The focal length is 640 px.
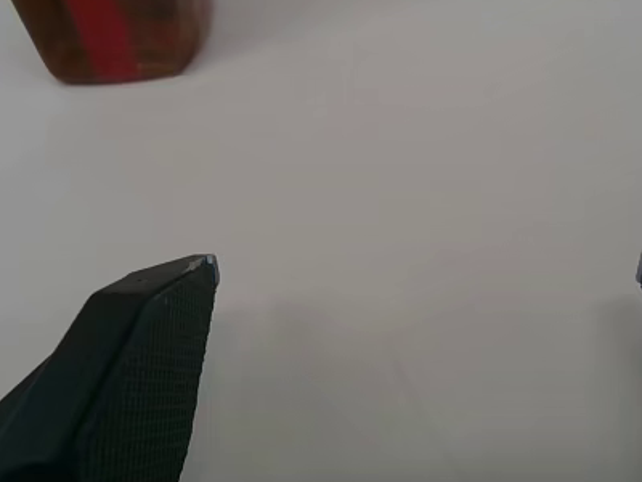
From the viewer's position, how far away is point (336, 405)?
0.337 feet

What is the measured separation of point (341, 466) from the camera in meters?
0.096

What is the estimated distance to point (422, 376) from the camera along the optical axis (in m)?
0.105

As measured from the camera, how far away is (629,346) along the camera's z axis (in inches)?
3.84

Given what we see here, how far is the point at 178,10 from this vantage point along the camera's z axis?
0.171 meters

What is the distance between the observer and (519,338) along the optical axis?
0.106 m

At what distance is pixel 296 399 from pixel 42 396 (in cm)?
4.5

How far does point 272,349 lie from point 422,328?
0.026 m

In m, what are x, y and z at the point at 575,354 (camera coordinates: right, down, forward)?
(0.041, 0.019, 0.100)

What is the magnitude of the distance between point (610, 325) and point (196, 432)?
0.222ft

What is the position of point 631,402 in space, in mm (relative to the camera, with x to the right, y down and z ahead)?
(47, 25, 92)

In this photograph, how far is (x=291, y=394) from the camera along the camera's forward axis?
10.4 centimetres

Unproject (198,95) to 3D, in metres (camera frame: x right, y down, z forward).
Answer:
(-0.032, -0.039, 0.170)

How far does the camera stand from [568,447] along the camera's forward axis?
92mm

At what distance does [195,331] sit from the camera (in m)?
0.092

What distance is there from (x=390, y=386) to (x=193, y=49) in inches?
4.69

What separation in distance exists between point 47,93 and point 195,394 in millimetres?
121
